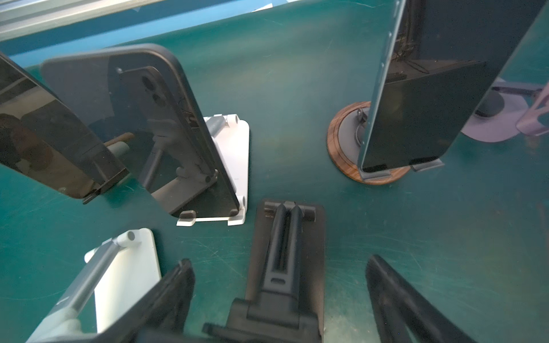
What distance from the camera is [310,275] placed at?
17.4 centimetres

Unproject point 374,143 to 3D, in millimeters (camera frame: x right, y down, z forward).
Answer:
(71, -10, 139)

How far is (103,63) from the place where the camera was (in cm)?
9.2

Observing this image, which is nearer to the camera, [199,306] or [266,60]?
[199,306]

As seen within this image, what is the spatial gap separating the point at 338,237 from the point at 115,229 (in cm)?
24.7

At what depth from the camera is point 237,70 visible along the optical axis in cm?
28.0

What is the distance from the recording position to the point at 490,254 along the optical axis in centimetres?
17.0

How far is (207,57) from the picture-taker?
11.71 inches

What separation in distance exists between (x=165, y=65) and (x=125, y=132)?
0.06m

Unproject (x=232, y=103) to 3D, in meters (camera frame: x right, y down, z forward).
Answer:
(-0.057, -0.070, 0.261)

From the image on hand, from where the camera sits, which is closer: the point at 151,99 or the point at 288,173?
the point at 151,99

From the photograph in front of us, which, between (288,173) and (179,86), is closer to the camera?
(179,86)

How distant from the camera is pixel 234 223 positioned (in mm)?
186

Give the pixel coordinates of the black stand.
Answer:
[286,226]

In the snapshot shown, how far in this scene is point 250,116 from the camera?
250mm

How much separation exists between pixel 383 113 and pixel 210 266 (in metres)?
0.20

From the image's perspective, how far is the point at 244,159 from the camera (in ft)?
0.72

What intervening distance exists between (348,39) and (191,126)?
0.26 meters
